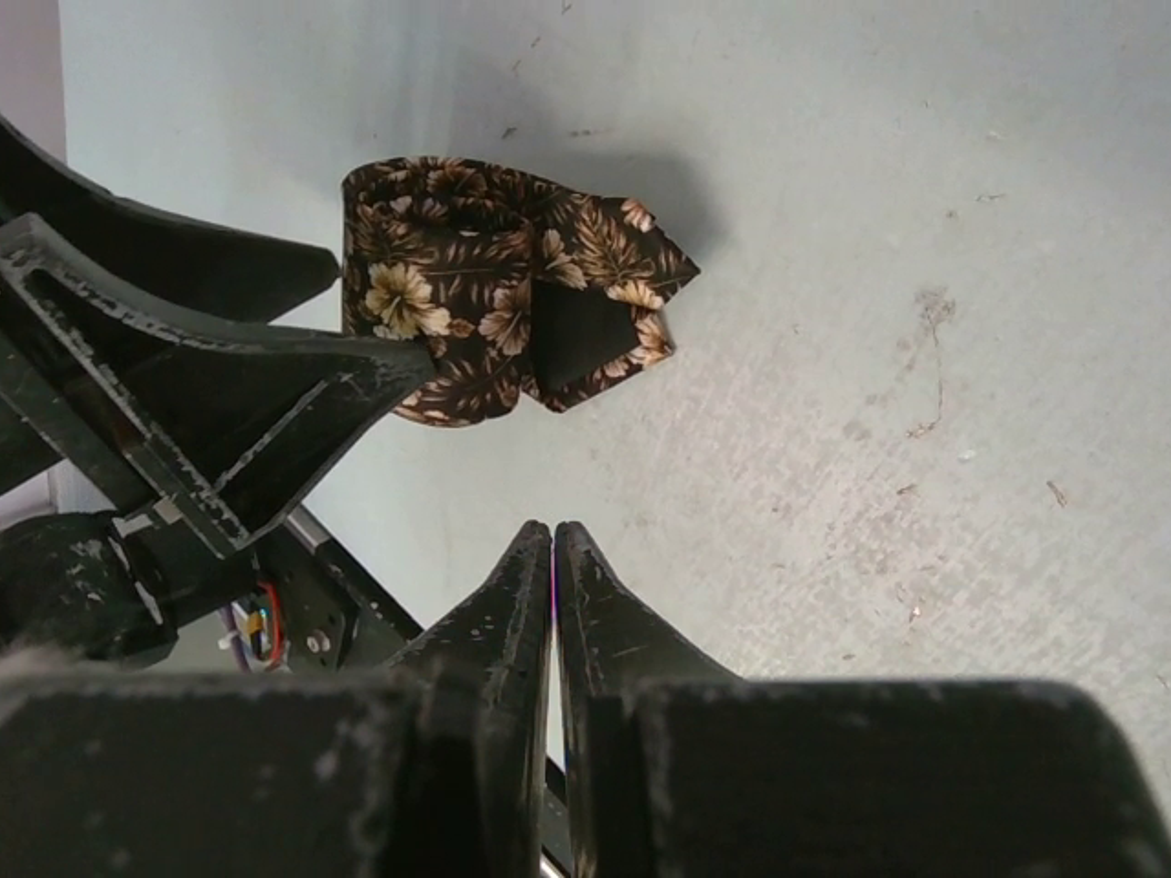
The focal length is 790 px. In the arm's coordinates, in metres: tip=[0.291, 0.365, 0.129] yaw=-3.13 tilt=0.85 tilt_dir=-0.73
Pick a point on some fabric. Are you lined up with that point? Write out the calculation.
Fabric: pixel (516, 273)
Where the gripper would land if it went straight down: (811, 393)
Offset right in the image ≈ -0.089 m
Offset up in the image ≈ 0.031 m
Image right, in the arm's axes = (cos(yaw), sin(yaw)) = (cos(-3.13), sin(-3.13)) = (-1.000, -0.012)
Image up, in the arm's axes = (-sin(yaw), cos(yaw)) = (0.012, -1.000)
Move = offset right × image right + offset up × image up = -0.089 × (-1.000, -0.012) + 0.031 × (0.012, -1.000) = (0.089, -0.030) m
Target = tip + move = (0.291, 0.365) + (0.089, -0.030) = (0.380, 0.335) m
Length of the move = √(0.089² + (-0.030)²) = 0.094 m
Lined up (within 0.02 m)? 0.094 ≥ 0.02, so no
